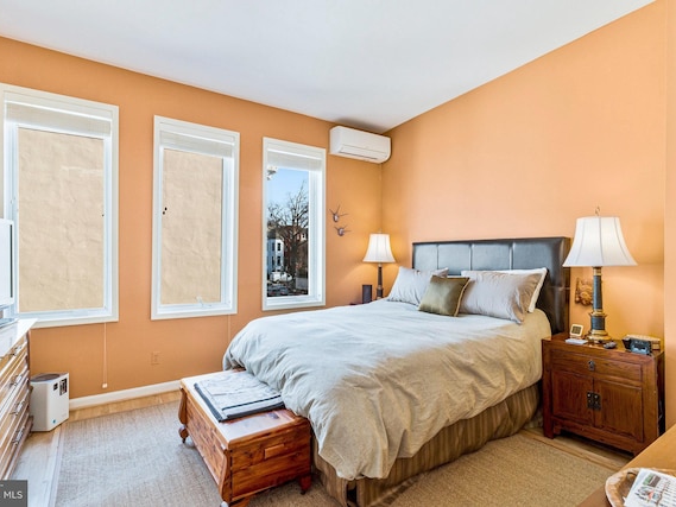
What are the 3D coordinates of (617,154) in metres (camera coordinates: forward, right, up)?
(2.66, 1.98, 0.70)

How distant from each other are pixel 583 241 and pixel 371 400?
1795 millimetres

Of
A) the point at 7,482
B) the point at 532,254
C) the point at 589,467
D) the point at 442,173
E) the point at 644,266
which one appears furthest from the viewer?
the point at 442,173

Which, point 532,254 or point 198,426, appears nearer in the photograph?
point 198,426

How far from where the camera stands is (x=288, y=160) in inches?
161

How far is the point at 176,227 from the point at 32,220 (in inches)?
42.7

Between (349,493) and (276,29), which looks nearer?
(349,493)

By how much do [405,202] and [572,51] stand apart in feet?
6.82

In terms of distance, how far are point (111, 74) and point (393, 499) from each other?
376 centimetres

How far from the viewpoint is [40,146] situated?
2872 millimetres

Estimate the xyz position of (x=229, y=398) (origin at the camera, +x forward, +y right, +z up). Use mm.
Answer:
(2009, -603, -807)

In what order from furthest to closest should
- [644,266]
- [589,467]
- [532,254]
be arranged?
[532,254], [644,266], [589,467]

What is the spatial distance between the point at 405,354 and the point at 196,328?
2.30 m

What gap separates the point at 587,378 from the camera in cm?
234

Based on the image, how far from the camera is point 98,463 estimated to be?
211cm

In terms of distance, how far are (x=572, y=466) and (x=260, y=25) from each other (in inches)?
136

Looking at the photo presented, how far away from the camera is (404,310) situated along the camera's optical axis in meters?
3.18

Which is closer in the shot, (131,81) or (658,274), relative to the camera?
(658,274)

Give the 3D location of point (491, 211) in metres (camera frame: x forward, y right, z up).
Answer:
(3.51, 1.45, 0.39)

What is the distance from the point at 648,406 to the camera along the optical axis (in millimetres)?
2093

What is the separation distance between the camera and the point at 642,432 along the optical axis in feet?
6.94

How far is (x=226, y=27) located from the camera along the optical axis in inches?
103

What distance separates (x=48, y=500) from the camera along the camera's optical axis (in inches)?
69.9
